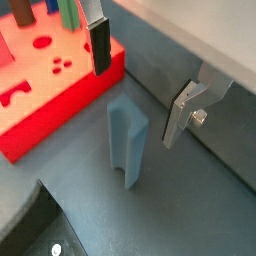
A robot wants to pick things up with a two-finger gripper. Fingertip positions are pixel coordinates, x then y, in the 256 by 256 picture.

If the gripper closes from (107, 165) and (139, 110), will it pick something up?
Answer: Yes

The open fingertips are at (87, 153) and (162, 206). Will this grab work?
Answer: No

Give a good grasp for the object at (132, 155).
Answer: [[93, 120], [162, 155]]

